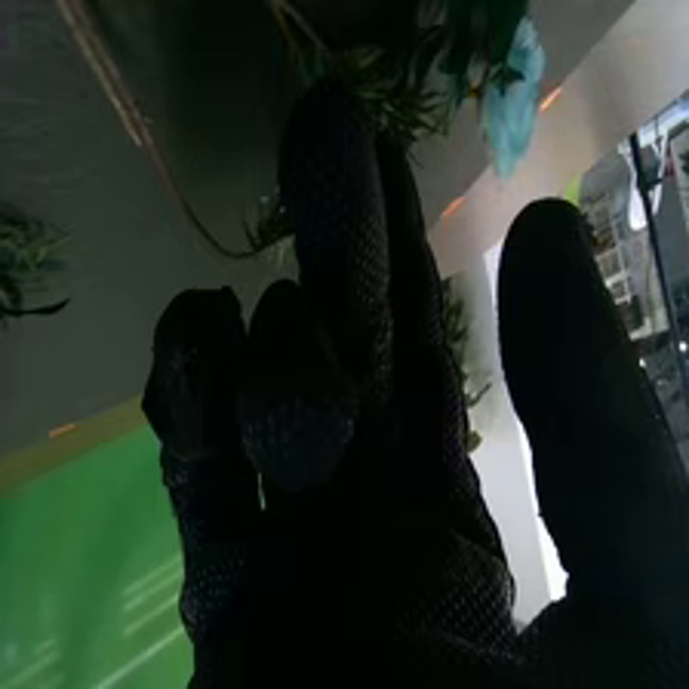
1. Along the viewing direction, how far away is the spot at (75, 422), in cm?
27 centimeters
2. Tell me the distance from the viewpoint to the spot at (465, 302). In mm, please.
2912 millimeters
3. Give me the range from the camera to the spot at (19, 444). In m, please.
0.25 meters
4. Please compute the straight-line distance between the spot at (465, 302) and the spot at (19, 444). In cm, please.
294 centimeters
